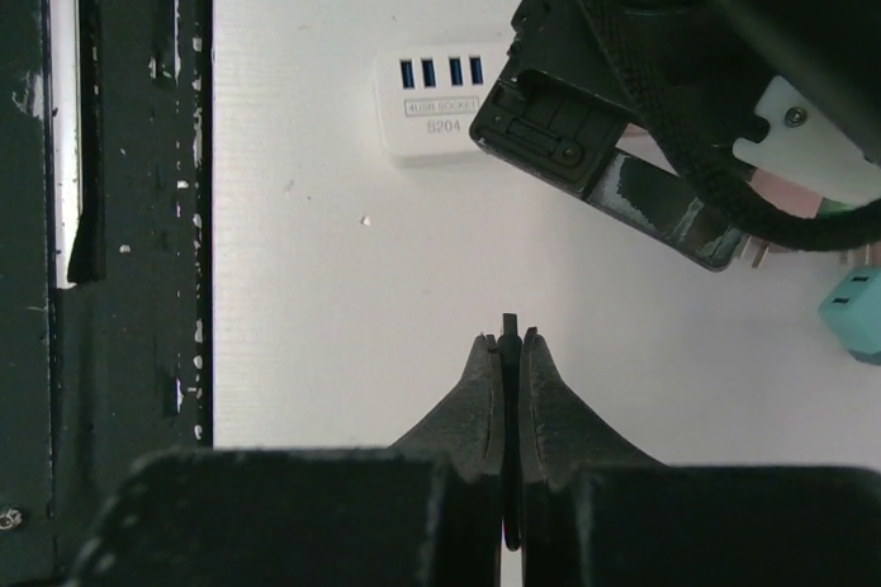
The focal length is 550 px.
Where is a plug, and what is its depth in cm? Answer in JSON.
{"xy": [871, 313], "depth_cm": 31.1}
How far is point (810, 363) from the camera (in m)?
0.33
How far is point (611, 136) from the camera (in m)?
0.18
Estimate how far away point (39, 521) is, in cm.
24.2
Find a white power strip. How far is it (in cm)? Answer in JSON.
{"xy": [434, 80], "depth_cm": 24.4}
